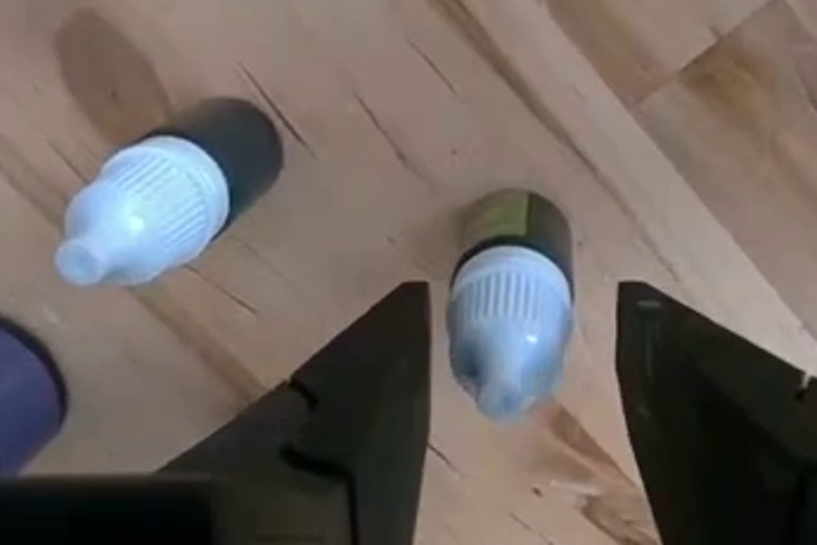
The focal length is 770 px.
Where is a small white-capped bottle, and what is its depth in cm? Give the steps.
Pixel: (178, 186)
Edges: (121, 151), (208, 242)
Apparent span = sqrt((208 - 121)**2 + (242 - 151)**2) = 126 px
Real span ~ 1.7 cm
Depth = focal length * real span / apparent span = 770 * 1.7 / 126 = 10.4 cm
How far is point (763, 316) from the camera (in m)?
0.136
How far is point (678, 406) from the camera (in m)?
0.081
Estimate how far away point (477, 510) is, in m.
0.156
